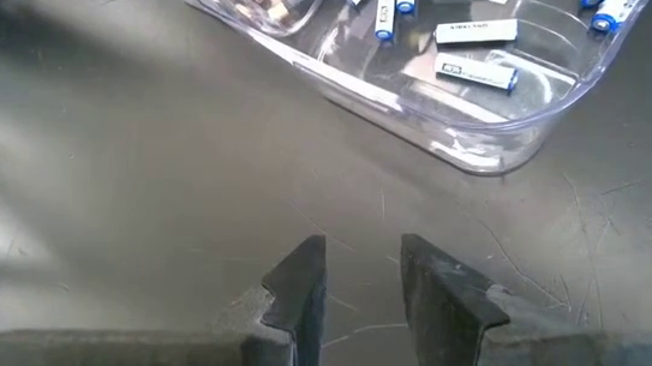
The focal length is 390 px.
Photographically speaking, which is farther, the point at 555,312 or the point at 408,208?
the point at 408,208

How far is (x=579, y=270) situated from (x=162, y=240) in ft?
0.86

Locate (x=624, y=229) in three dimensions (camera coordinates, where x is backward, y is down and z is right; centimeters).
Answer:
(-18.0, 2.2, 13.9)

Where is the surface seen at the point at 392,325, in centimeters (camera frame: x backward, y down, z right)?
(-21.2, 7.8, 3.6)

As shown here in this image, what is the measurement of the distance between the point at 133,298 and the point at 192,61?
0.618 feet

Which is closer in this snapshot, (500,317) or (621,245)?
(500,317)

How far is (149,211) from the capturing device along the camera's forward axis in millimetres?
298

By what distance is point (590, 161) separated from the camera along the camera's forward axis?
191 millimetres

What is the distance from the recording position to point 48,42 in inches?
15.80

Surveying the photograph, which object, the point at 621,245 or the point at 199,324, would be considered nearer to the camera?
the point at 621,245

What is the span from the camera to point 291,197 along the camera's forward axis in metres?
0.25

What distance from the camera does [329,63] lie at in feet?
0.85

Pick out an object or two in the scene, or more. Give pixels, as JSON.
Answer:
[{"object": "white-cell bin", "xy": [498, 136]}]

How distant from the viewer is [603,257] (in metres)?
0.18

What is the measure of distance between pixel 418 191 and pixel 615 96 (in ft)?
0.35

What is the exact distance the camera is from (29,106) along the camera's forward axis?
392 mm

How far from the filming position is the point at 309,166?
252 mm

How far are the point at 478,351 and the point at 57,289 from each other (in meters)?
0.36
